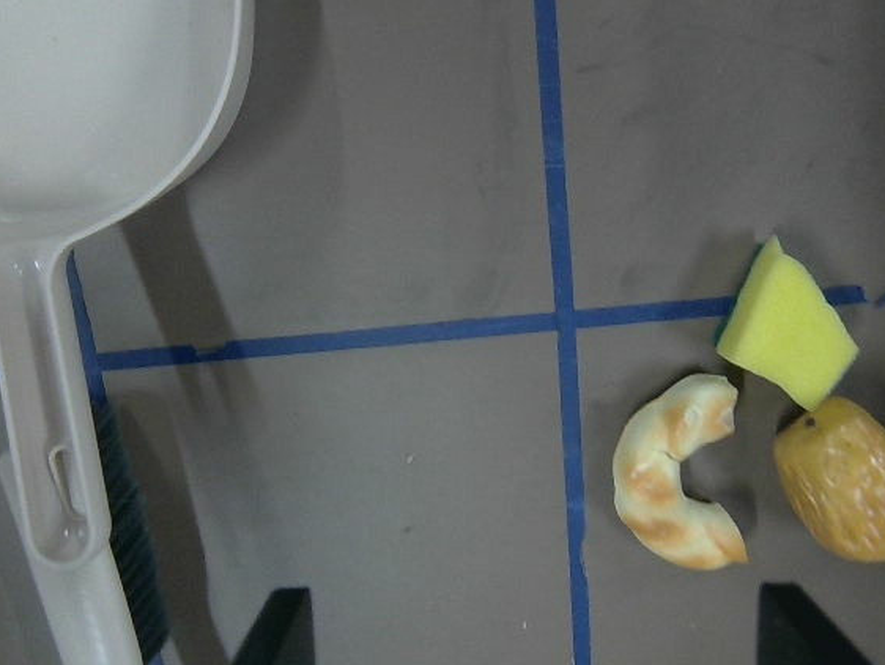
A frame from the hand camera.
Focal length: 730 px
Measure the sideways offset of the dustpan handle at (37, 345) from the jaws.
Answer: Left 0.193 m.
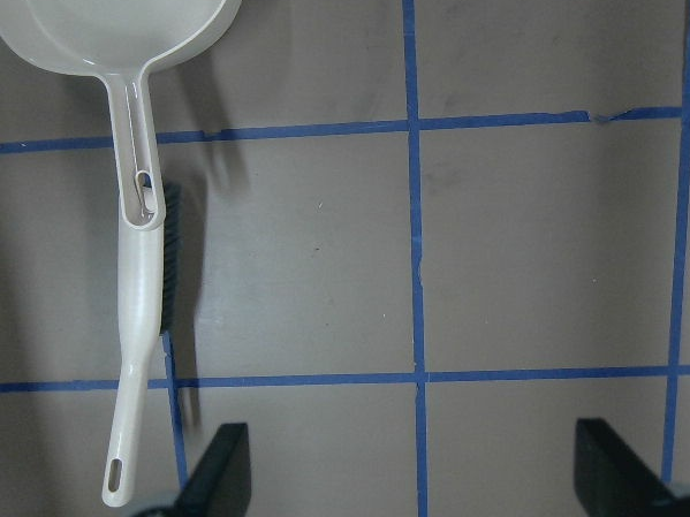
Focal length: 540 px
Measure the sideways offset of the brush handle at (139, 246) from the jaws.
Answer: Left 0.207 m.
